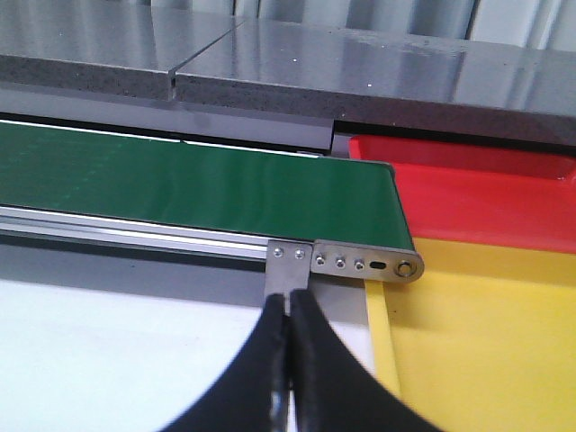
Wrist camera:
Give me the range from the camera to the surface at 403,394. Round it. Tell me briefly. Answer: Looking through the camera, the surface at 403,394 is about 30 centimetres away.
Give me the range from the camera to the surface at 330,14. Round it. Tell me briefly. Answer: Looking through the camera, the surface at 330,14 is about 115 centimetres away.
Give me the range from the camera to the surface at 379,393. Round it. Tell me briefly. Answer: Looking through the camera, the surface at 379,393 is about 7 centimetres away.
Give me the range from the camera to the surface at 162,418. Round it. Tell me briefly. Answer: Looking through the camera, the surface at 162,418 is about 27 centimetres away.
